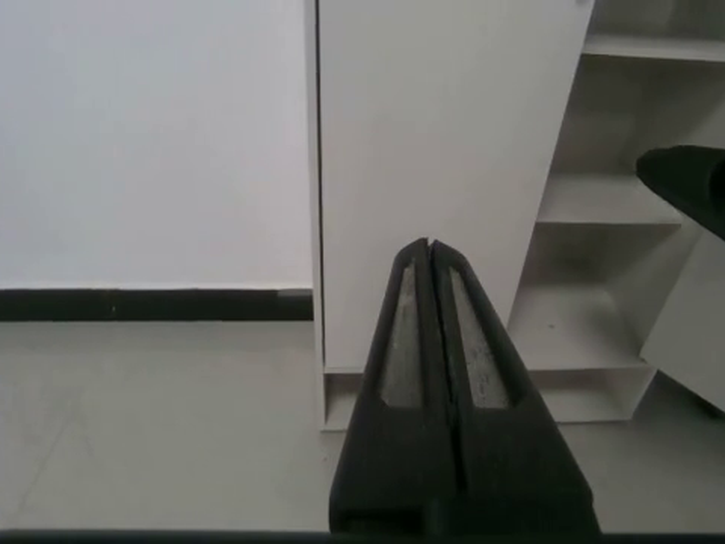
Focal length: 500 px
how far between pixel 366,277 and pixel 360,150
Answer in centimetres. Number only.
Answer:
16
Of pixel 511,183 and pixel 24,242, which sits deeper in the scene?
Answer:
pixel 24,242
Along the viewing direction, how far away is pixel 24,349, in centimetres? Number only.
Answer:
89
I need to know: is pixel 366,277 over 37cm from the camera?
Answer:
Yes.
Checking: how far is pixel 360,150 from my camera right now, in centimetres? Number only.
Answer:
52
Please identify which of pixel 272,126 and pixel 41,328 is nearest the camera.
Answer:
pixel 272,126
